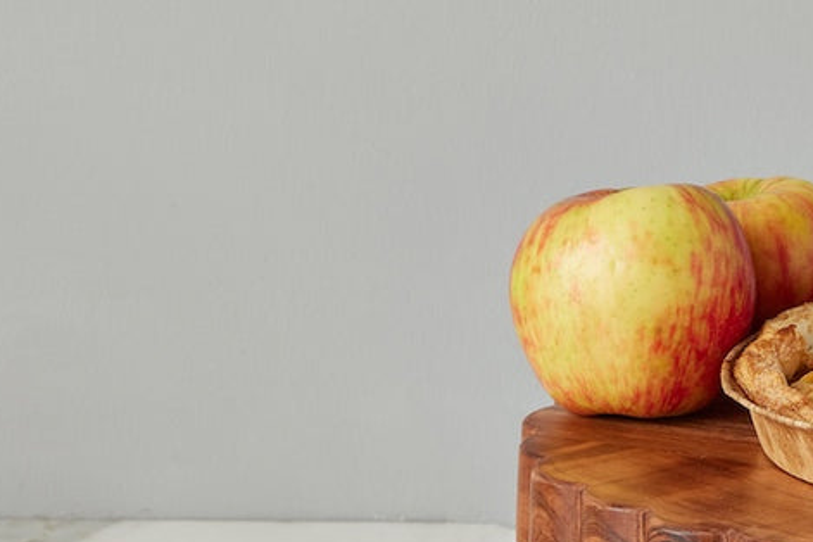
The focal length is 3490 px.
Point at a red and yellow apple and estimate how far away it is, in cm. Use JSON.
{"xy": [632, 297], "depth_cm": 126.3}
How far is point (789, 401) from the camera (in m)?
1.209
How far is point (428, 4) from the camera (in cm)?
168.7
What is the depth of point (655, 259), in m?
1.260
